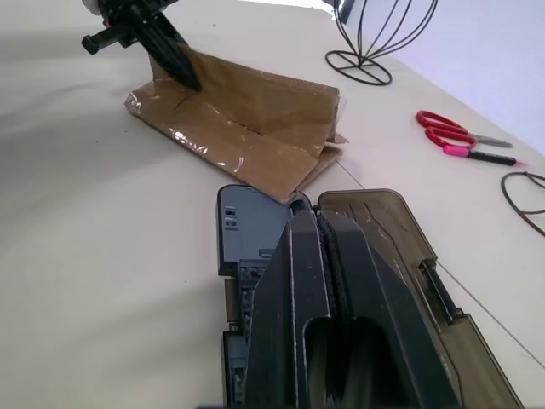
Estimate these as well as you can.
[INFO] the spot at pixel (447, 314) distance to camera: 23.7 cm
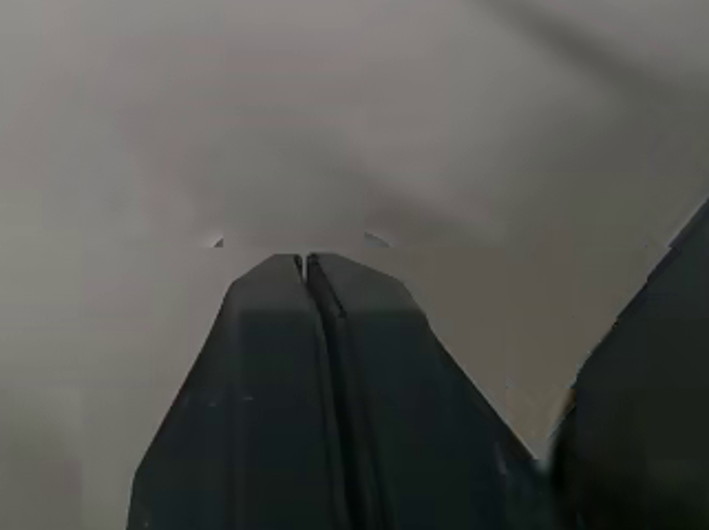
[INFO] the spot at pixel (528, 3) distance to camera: 24.4 cm
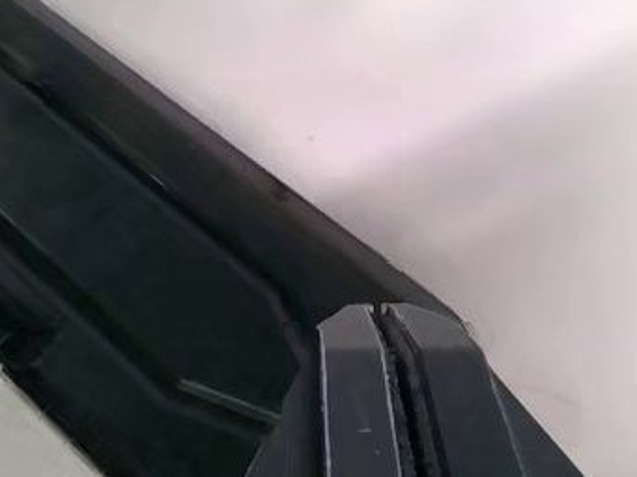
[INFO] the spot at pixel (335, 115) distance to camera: 22.6 cm
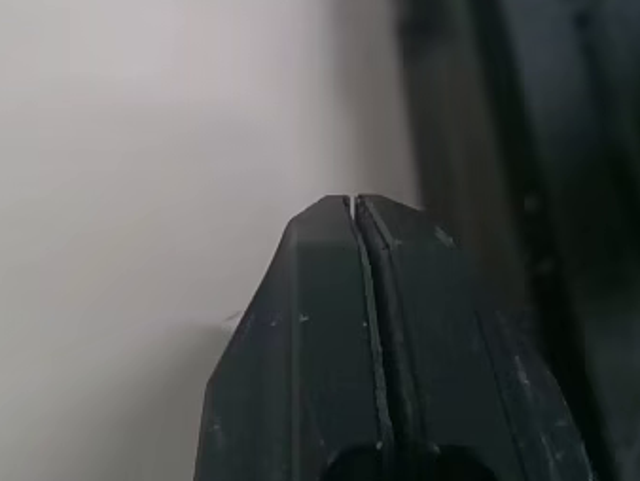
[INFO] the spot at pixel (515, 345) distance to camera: 6.8 cm
